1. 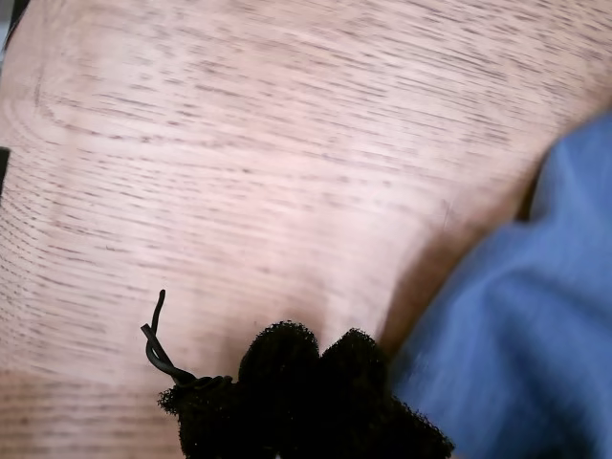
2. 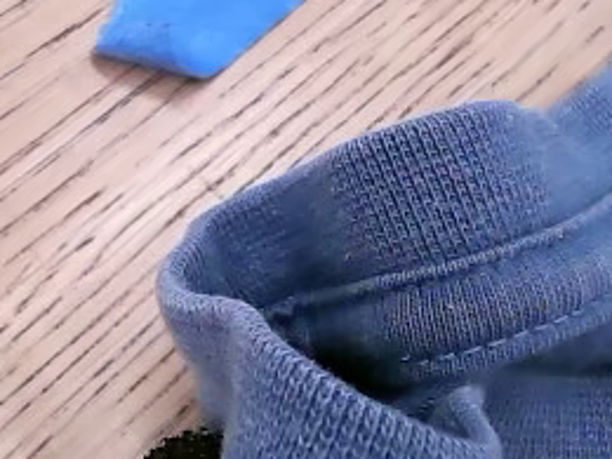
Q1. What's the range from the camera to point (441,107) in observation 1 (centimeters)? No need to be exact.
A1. Point (441,107) in observation 1 sits 10 cm from the camera.

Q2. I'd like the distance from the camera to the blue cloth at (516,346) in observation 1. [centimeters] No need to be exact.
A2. The estimated depth of the blue cloth at (516,346) in observation 1 from the camera is 9 cm.

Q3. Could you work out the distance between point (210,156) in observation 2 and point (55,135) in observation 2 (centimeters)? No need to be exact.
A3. Measured in 3D, the distance from point (210,156) in observation 2 to point (55,135) in observation 2 is 2 cm.

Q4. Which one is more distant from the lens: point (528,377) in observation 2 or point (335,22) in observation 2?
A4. Given point (528,377) in observation 2 and point (335,22) in observation 2, the farther one from the lens is point (335,22) in observation 2.

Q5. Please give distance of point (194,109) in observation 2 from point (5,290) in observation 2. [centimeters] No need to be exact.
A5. Measured in 3D, the distance from point (194,109) in observation 2 to point (5,290) in observation 2 is 3 cm.

